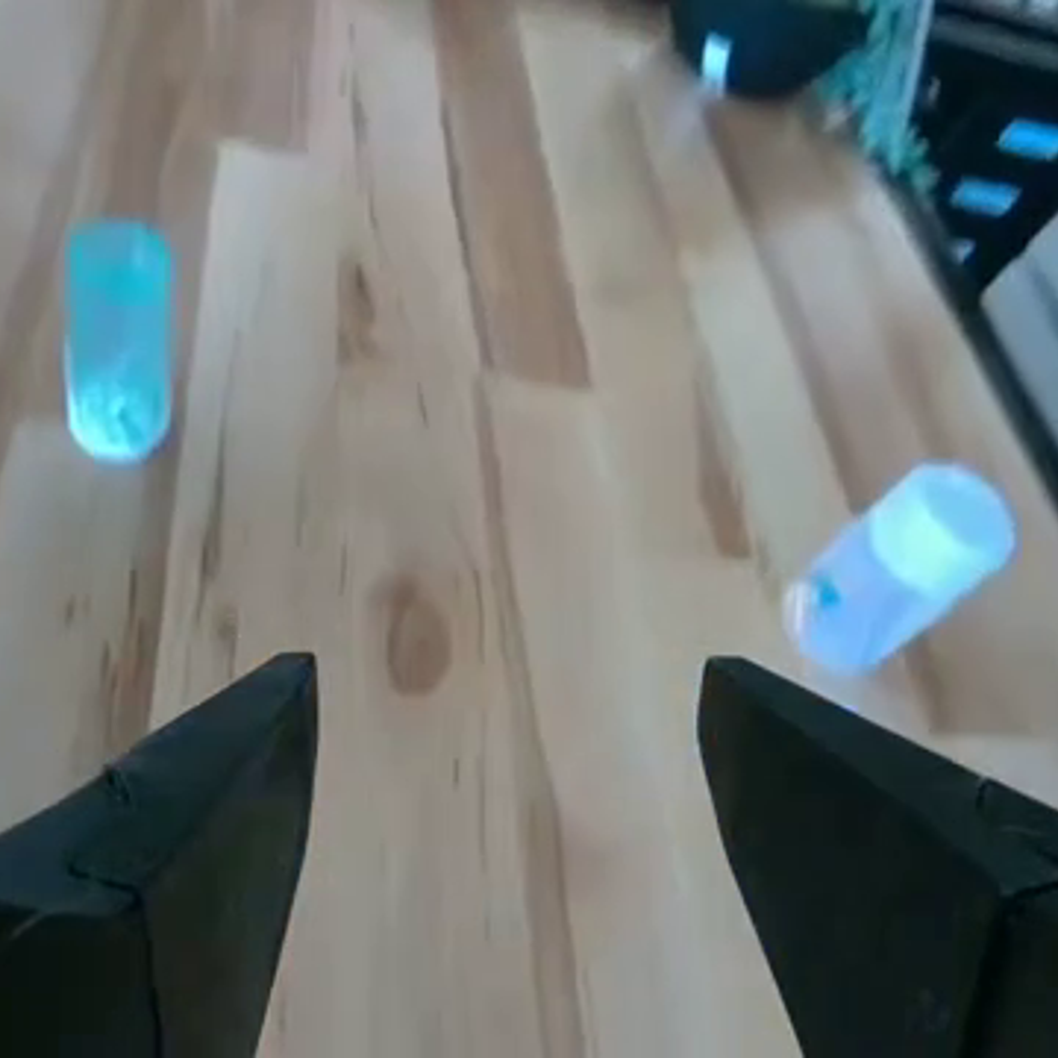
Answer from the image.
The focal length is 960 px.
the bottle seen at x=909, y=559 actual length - 67 mm.
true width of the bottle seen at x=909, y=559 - 32 mm.
